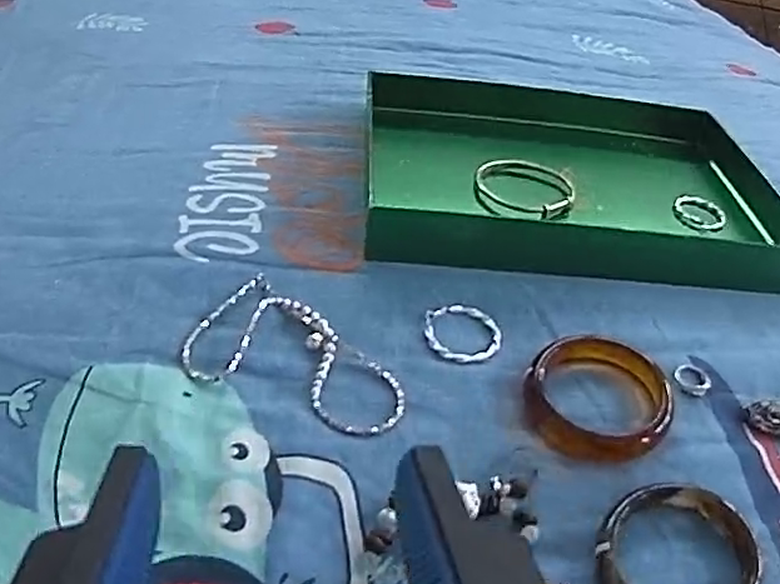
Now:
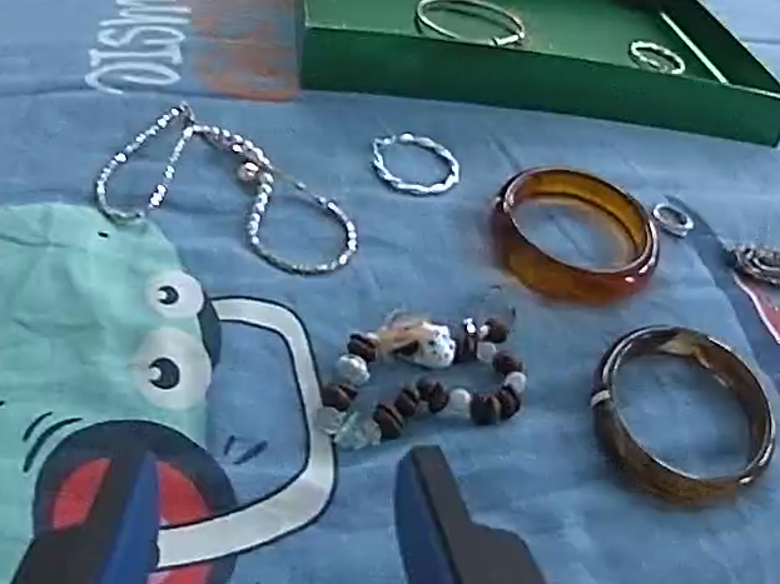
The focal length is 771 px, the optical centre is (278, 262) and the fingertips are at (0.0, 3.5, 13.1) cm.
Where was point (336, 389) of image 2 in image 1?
[375, 537]
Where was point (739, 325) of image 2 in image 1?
[743, 479]
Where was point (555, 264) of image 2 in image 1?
[576, 429]
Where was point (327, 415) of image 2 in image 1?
[366, 559]
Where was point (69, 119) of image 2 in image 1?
[159, 285]
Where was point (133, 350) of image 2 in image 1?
[208, 498]
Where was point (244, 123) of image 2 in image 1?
[314, 293]
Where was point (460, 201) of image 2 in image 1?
[498, 369]
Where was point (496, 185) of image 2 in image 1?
[531, 354]
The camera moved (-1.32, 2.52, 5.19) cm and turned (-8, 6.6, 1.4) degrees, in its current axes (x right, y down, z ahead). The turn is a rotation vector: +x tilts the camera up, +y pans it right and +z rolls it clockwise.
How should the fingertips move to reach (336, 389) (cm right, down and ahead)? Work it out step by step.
In image 1: (375, 537)
Lens distortion: too large to triangulate
Estimated depth ≈ 25.5 cm
Right of the camera = (x - centre x) * depth / focal length = (336 - 278) * 25.5 / 771 = 1.9 cm
Down from the camera = (y - centre y) * depth / focal length = (389 - 262) * 25.5 / 771 = 4.2 cm
From the fingertips = (right, down, depth) - fingertips = (1.9, 4.2, 25.5) - (0.0, 3.5, 13.1) = (1.9, 0.7, 12.4) cm
Between the fingers? no
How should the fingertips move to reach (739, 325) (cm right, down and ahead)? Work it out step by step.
In image 1: (743, 479)
Lens distortion: too large to triangulate
Estimated depth ≈ 28.6 cm
Right of the camera ≈ 19.7 cm
Down from the camera ≈ 2.7 cm
From the fingertips = (right, down, depth) - fingertips = (19.7, 2.7, 28.6) - (0.0, 3.5, 13.1) = (19.7, -0.8, 15.5) cm
Between the fingers? no
